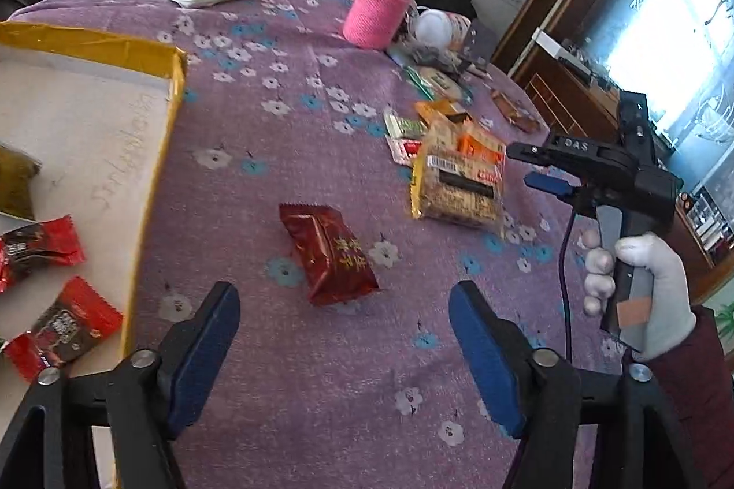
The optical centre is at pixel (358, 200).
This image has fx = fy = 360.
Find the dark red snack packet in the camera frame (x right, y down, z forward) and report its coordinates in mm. [-8, 36, 206]
